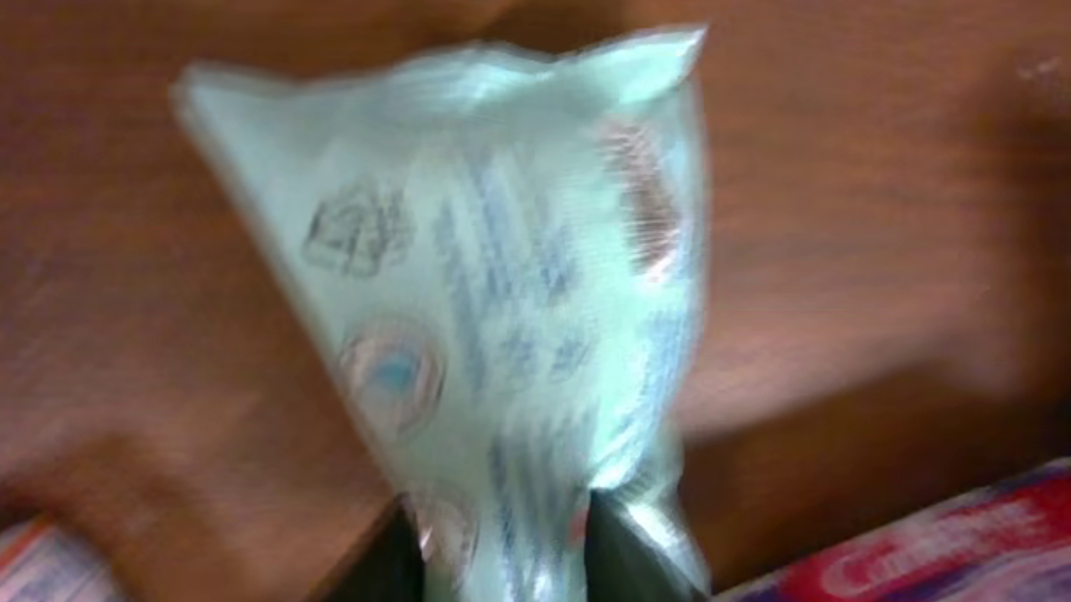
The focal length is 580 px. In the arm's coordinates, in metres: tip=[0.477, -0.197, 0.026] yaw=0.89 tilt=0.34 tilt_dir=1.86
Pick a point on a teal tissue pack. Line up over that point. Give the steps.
Teal tissue pack: pixel (468, 186)
Going straight down, the gripper lands at: (502, 521)
Offset right in the image ≈ -0.006 m
Offset up in the image ≈ 0.055 m
Image right, in the arm's axes = (cos(yaw), sin(yaw)) = (cos(0.89), sin(0.89)) = (0.629, 0.777)
Image up, in the arm's axes = (-sin(yaw), cos(yaw)) = (-0.777, 0.629)
Move = offset right × image right + offset up × image up = -0.006 × (0.629, 0.777) + 0.055 × (-0.777, 0.629) = (-0.047, 0.030) m
New position = tip + move = (0.477, -0.197) + (-0.047, 0.030) = (0.430, -0.167) m
Distance to move = √((-0.047)² + 0.030²) = 0.056 m
Lined up already (within 0.02 m)? 0.056 ≥ 0.02, so no
